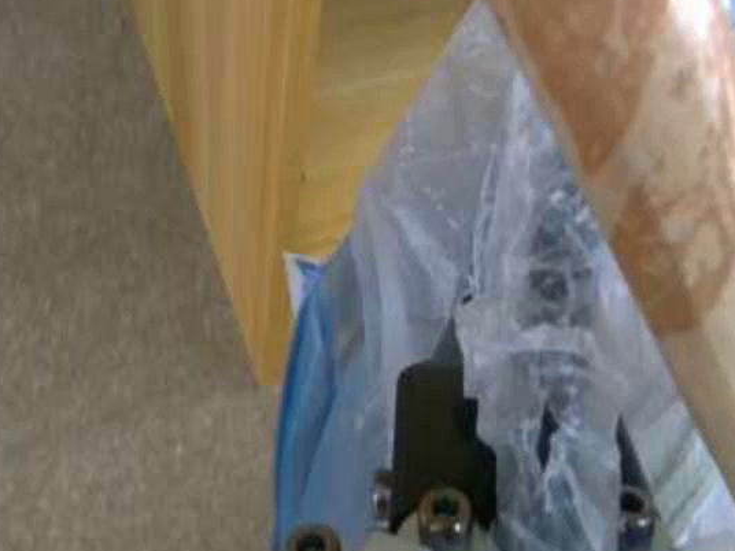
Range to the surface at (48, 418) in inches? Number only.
18.8
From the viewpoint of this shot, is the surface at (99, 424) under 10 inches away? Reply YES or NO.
NO
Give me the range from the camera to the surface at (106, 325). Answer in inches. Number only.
20.4
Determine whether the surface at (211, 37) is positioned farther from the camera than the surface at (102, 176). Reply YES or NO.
NO
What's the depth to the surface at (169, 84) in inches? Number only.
23.1
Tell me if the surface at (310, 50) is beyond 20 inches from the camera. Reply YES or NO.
NO
